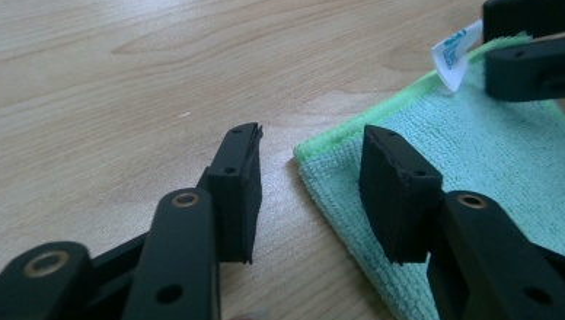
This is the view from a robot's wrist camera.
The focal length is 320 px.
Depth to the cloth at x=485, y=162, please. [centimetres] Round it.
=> Measured from the camera, the cloth at x=485, y=162 is 12 centimetres away.
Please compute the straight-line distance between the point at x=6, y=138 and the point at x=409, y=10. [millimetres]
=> In the real scene, the point at x=6, y=138 and the point at x=409, y=10 are separated by 181 millimetres, point to point.
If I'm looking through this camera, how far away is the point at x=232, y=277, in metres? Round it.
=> The z-distance from the camera to the point at x=232, y=277 is 0.10 metres.
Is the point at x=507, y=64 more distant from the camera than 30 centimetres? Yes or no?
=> no
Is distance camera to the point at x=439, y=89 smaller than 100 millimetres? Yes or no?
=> no
